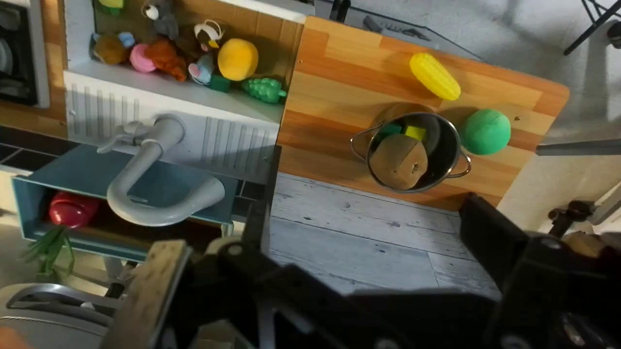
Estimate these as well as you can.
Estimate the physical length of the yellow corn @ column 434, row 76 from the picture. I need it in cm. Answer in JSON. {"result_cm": 8.9}
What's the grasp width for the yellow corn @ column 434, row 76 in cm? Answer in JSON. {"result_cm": 3.5}
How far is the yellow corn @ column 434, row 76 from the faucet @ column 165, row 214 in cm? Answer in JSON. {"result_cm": 38.1}
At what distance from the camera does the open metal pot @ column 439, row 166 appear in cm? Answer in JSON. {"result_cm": 53.4}
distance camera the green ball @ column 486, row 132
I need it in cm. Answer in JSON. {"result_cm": 49.9}
